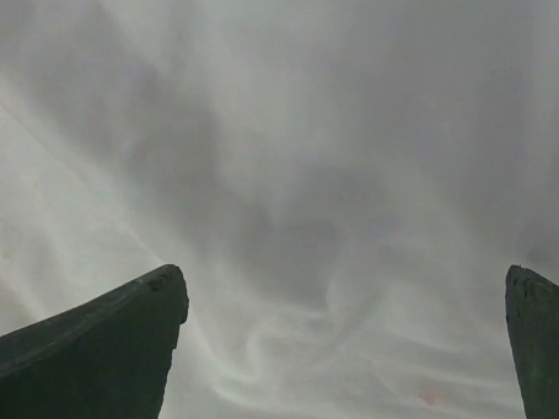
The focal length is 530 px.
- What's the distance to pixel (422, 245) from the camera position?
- It's roughly 16.3cm from the lens.
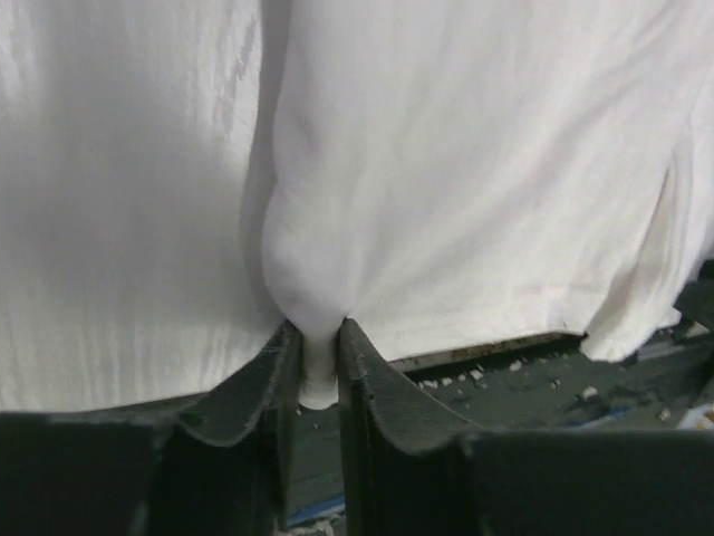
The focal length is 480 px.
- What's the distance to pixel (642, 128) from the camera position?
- It's roughly 17.3cm from the lens.
